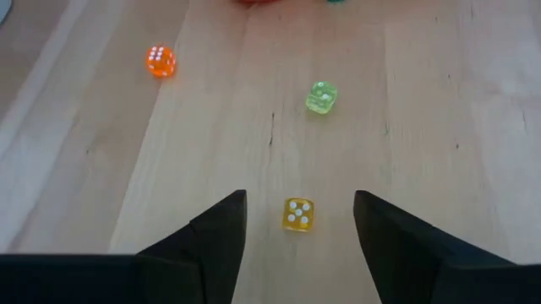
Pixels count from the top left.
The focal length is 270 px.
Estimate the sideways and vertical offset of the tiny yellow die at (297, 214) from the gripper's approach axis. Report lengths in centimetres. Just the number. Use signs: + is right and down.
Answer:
[0.3, 2.3]
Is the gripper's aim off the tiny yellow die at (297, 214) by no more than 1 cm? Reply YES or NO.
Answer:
NO
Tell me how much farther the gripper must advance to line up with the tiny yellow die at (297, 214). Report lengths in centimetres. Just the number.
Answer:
2.8
